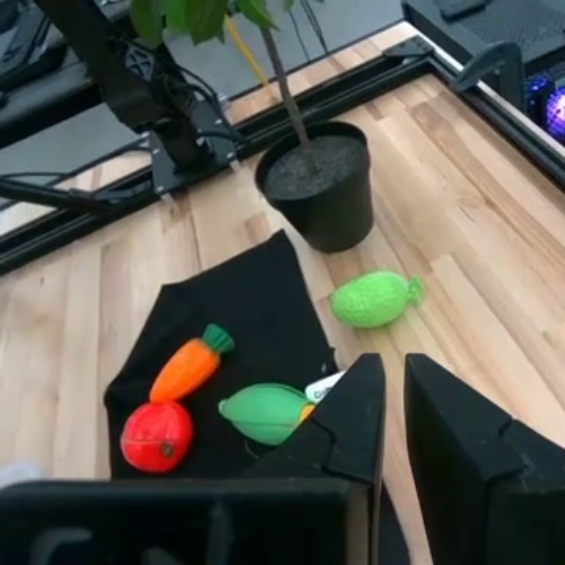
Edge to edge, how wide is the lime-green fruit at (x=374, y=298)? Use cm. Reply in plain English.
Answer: The true width of the lime-green fruit at (x=374, y=298) is 4.8 cm.
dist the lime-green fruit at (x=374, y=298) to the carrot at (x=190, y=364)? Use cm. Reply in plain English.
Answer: The segment joining the lime-green fruit at (x=374, y=298) and the carrot at (x=190, y=364) has a length of 18.1 cm.
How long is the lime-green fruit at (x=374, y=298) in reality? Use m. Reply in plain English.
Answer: In real life, the lime-green fruit at (x=374, y=298) is about 0.084 m long.
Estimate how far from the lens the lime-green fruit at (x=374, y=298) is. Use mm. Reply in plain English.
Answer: The camera sees the lime-green fruit at (x=374, y=298) at a depth of 454 mm.
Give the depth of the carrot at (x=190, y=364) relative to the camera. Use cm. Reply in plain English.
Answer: From where the picture was taken, the carrot at (x=190, y=364) is about 47.5 cm away.
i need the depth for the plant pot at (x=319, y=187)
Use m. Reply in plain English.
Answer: The range from the camera to the plant pot at (x=319, y=187) is 0.486 m.
